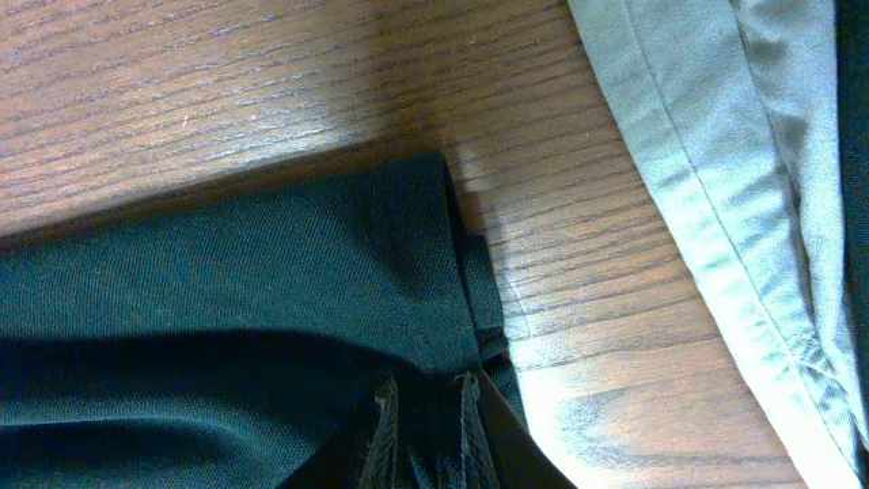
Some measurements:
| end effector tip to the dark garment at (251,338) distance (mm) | 70 |
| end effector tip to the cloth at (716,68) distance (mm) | 108 |
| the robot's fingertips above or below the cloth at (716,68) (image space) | below |
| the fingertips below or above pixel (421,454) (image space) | above |
